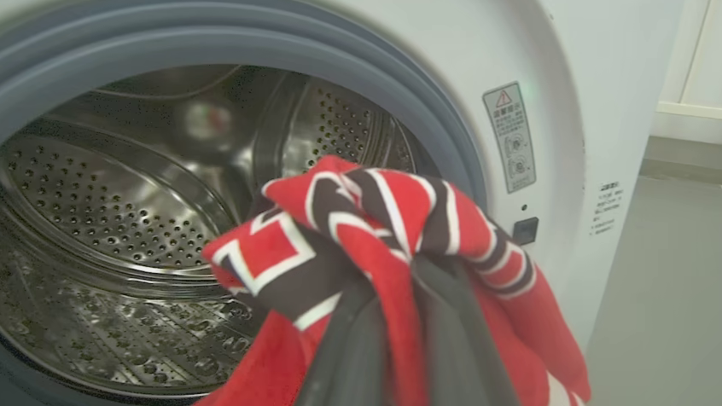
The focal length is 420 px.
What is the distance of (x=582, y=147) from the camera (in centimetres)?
27.8

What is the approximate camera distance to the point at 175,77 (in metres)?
0.536

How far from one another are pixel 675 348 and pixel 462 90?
0.844 m

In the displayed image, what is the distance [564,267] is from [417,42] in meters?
0.227

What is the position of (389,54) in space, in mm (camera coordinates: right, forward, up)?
(15, 221, 79)

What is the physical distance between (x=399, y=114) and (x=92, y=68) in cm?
14.2

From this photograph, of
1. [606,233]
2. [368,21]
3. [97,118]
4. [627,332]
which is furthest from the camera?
[627,332]

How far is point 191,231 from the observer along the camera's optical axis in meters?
0.655

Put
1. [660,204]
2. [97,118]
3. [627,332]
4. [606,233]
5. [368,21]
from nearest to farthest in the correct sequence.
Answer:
[368,21] < [606,233] < [97,118] < [627,332] < [660,204]

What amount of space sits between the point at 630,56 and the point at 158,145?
54.0 cm

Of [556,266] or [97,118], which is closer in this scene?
[556,266]

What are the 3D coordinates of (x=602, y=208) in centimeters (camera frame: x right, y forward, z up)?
(19.1, 31.4, -0.5)

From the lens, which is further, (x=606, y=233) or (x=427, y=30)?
(x=606, y=233)

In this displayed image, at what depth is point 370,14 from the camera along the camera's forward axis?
208 mm

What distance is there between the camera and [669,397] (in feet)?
2.234

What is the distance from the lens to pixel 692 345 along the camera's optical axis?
0.763 meters

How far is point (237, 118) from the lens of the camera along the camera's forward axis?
1.966ft

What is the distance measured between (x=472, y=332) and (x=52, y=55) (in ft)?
0.639

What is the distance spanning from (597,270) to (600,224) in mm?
54

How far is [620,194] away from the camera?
31.5cm

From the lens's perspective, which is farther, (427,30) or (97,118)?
(97,118)

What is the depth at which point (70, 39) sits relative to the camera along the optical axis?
17.6 centimetres

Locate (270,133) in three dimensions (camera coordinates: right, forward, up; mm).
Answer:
(-128, 625, 100)
